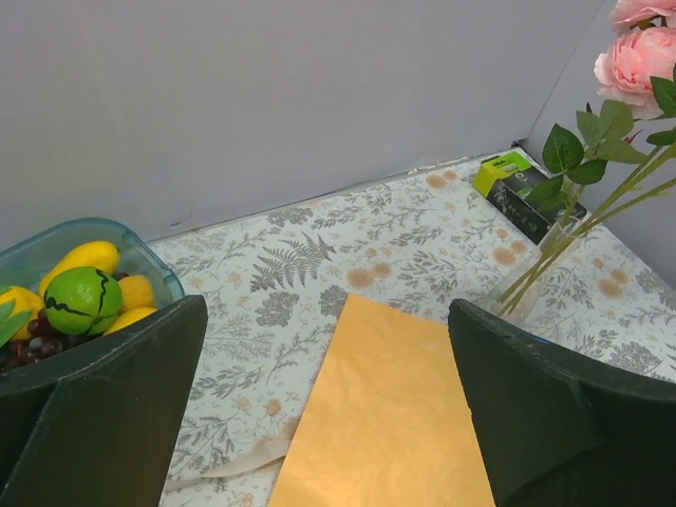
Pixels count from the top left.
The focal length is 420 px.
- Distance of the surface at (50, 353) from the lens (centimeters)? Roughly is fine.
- Roughly 46 cm.
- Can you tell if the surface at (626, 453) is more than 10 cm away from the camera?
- Nope
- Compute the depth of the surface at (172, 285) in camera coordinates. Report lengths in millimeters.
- Estimated at 525 mm.
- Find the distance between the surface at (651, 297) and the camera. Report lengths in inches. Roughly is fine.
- Estimated at 27 in.
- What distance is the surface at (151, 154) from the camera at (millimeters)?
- 572 mm from the camera.
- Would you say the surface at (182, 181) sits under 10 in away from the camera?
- Nope
